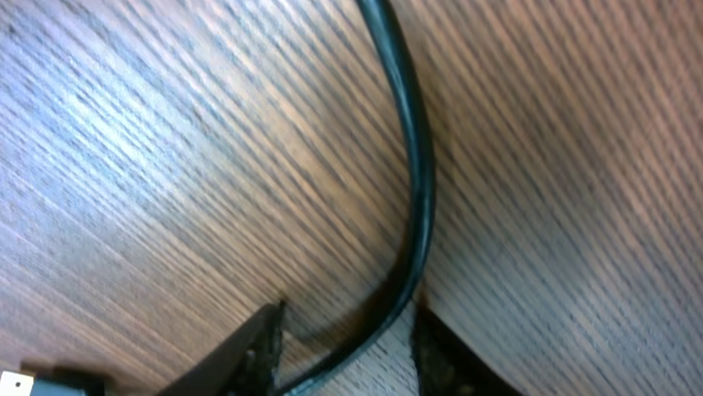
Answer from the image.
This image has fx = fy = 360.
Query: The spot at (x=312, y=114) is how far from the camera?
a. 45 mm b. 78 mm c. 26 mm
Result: b. 78 mm
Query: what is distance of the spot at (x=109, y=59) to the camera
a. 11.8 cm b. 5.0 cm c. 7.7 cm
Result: c. 7.7 cm
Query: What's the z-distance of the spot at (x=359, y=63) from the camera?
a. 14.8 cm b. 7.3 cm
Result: b. 7.3 cm
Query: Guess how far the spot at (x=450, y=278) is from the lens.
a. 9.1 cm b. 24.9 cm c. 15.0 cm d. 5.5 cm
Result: a. 9.1 cm
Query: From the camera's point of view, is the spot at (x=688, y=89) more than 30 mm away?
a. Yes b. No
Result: a. Yes
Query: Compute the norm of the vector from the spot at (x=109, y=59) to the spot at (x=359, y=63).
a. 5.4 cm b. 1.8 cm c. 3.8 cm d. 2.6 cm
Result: a. 5.4 cm
